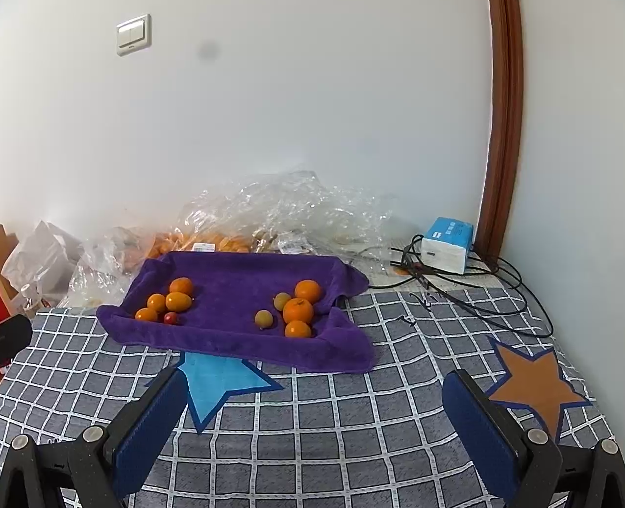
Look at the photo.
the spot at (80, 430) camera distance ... 23.1 centimeters
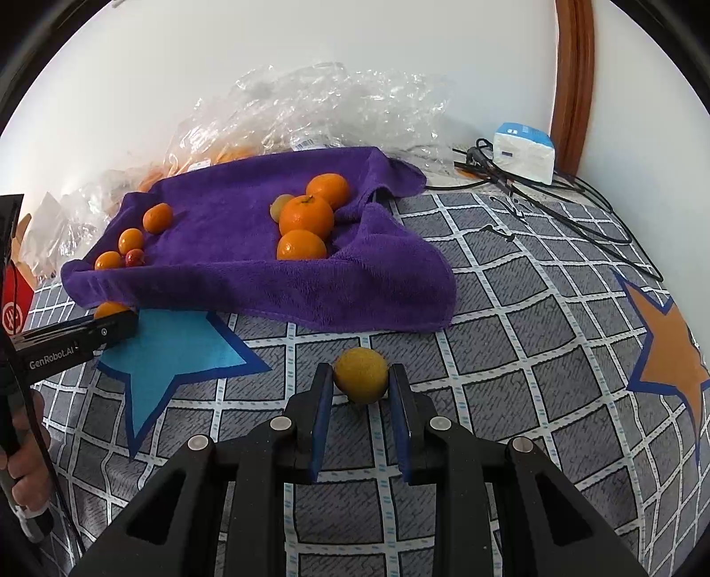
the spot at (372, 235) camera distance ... 14.9 centimeters
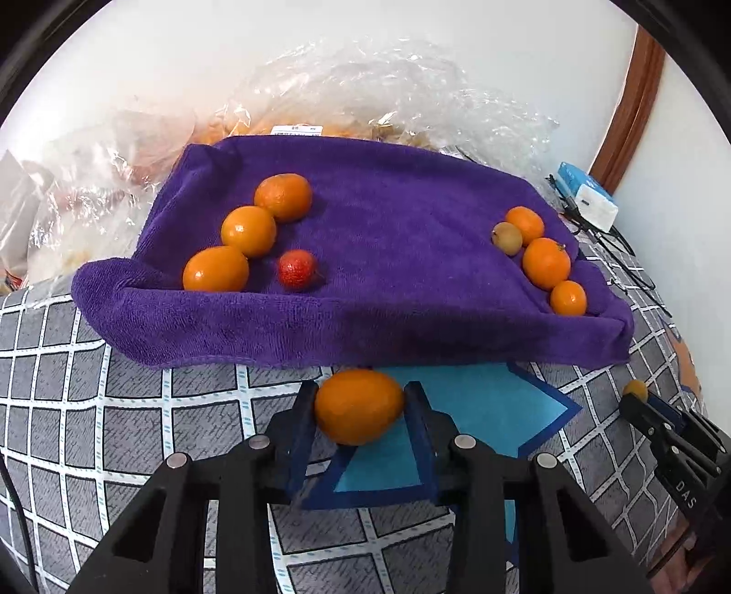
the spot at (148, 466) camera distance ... 8.7 centimeters
